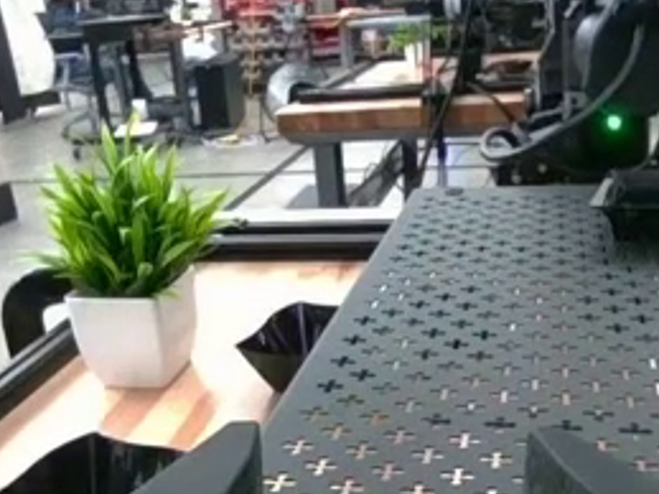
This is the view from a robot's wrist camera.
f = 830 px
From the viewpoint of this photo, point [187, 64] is 4.9 m away.
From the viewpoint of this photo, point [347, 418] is 0.2 m away.
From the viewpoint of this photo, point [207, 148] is 4.8 m away.
